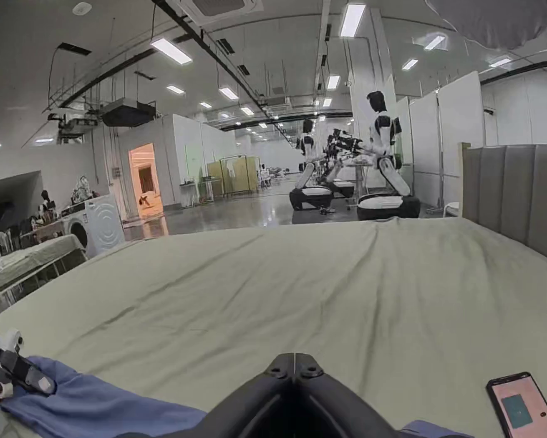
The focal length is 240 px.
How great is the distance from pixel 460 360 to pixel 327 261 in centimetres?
43.7

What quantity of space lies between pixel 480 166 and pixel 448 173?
2327mm

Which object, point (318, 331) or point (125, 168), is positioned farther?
point (125, 168)

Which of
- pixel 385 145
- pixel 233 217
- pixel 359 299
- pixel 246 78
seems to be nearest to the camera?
pixel 359 299

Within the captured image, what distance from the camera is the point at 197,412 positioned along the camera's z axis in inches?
8.10

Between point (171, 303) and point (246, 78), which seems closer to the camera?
point (171, 303)

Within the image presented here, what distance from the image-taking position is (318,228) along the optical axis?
39.29 inches

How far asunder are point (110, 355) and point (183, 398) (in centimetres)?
20.0

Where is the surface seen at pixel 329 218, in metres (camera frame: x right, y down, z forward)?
(0.776, -0.015, 3.219)

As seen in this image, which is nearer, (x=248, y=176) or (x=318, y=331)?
(x=318, y=331)

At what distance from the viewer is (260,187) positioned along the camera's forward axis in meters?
7.982

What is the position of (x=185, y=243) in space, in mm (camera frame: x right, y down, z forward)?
(-406, 104, 1050)

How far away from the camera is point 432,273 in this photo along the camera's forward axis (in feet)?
1.518

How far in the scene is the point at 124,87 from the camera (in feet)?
20.688

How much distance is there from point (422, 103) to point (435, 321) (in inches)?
153.80

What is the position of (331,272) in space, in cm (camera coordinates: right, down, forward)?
(14.2, 13.1, 55.8)

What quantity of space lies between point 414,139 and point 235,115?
641.3cm

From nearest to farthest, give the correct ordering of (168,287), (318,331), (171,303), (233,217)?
(318,331), (171,303), (168,287), (233,217)

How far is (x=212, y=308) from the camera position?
1.503 ft

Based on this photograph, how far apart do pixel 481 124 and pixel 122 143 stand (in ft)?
30.089

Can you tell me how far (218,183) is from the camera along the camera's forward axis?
26.332 ft

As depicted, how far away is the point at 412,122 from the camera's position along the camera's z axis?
3430mm

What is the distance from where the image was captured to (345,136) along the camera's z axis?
2.252m
